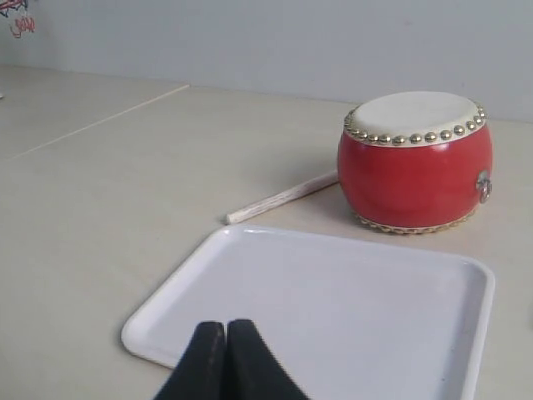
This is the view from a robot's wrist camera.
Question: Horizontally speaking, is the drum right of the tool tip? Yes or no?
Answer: yes

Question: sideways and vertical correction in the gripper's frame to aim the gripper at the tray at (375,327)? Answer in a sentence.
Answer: The alignment correction needed for the tray at (375,327) in the gripper's frame is 0.123m right and 0.137m down.

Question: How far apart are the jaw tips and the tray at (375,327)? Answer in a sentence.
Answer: The tray at (375,327) is located 0.292m from the end effector's fingertips.

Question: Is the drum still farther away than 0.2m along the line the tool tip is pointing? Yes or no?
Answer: yes

